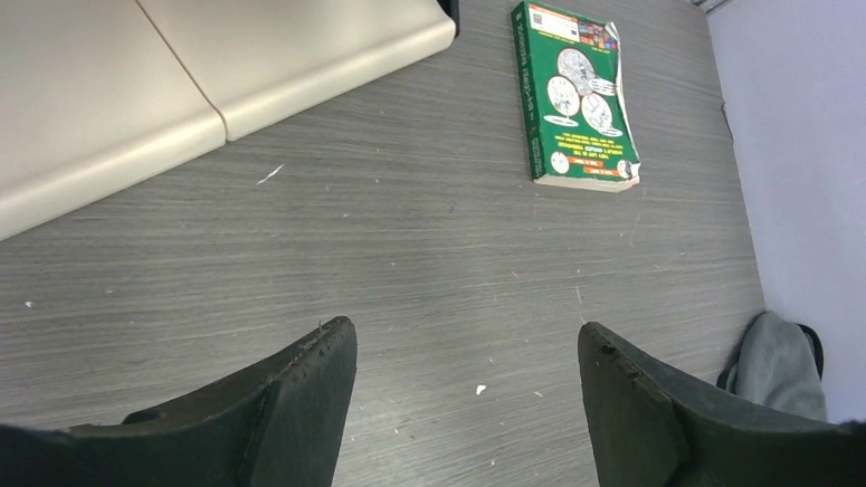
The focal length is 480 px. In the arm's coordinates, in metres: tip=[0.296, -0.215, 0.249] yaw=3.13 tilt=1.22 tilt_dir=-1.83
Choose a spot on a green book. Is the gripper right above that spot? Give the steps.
Green book: at (583, 155)
Spot straight below the gripper: (287, 372)
Offset right in the picture ≈ 0.266 m
Offset up in the picture ≈ 0.229 m
Picture right, in the arm's axes = (cos(yaw), sin(yaw)) = (cos(3.13), sin(3.13)) = (-1.000, 0.012)
Picture up, in the arm's axes = (-sin(yaw), cos(yaw)) = (-0.012, -1.000)
Move = offset right × picture right + offset up × picture up = 0.266 × (-1.000, 0.012) + 0.229 × (-0.012, -1.000) = (-0.269, -0.226) m
Goal = tip + move = (0.296, -0.215) + (-0.269, -0.226) = (0.027, -0.441) m
Distance to move = √((-0.269)² + (-0.226)²) = 0.351 m
Lined up (within 0.02 m)? 0.351 ≥ 0.02, so no
